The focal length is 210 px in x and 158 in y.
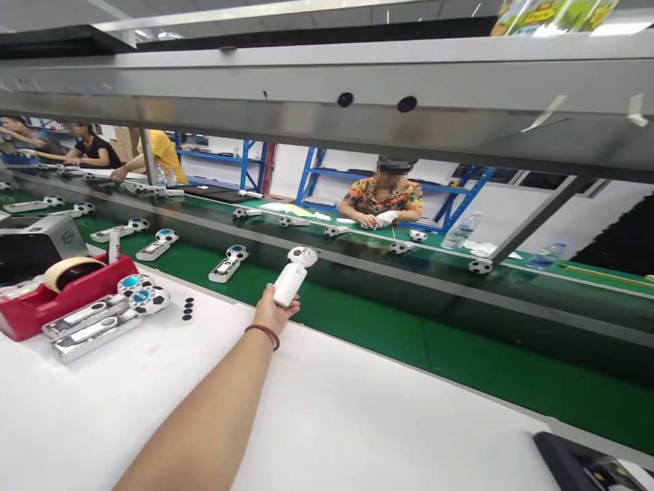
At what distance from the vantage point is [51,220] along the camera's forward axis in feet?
1.117

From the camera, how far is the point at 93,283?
0.306 meters

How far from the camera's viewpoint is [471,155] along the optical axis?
0.898m

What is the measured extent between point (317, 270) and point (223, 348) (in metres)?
1.179

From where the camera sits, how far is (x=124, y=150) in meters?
4.050

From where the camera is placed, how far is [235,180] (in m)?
3.609

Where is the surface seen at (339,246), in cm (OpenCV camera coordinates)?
(7.0, 0.6, 144.6)

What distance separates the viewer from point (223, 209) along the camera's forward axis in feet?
4.240

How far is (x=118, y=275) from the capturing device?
0.348m

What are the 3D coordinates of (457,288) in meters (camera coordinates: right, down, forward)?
(0.390, 0.176, 0.776)

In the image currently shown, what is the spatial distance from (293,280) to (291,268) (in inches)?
1.32

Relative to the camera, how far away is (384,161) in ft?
3.831

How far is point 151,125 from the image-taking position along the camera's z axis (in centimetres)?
102.8

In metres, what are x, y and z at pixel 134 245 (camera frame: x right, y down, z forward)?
(-0.654, 0.002, 0.607)
